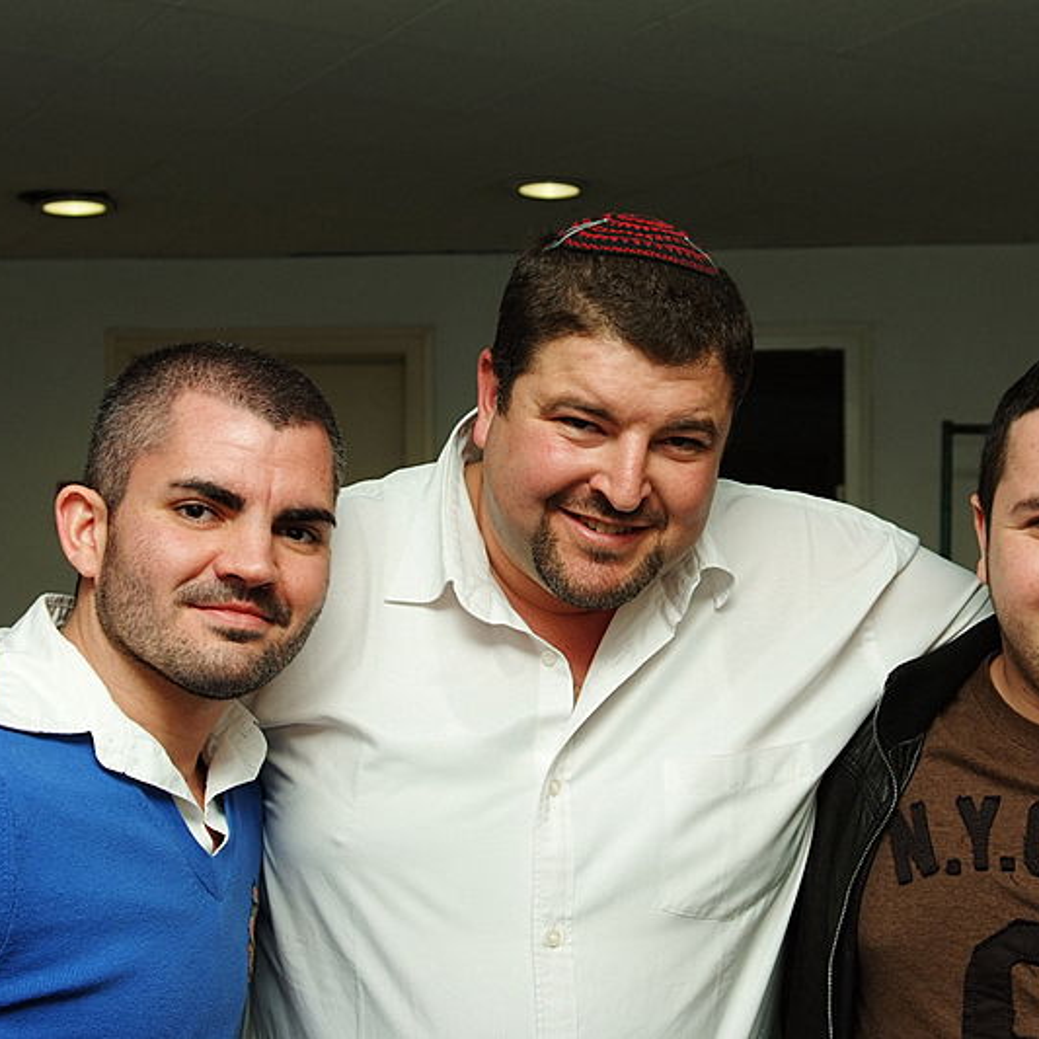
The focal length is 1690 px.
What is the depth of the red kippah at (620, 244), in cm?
113.0
